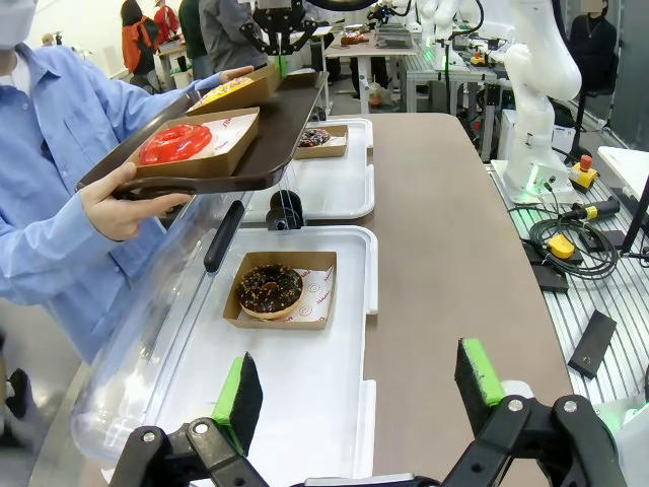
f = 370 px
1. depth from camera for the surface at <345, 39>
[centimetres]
218.0 centimetres
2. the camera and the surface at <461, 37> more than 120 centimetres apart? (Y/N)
Y
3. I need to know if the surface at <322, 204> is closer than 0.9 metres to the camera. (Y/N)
Y
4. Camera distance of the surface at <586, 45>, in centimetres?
184.8 centimetres
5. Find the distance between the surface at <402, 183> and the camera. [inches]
29.0 inches
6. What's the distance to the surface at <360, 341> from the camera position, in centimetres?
44.8 centimetres
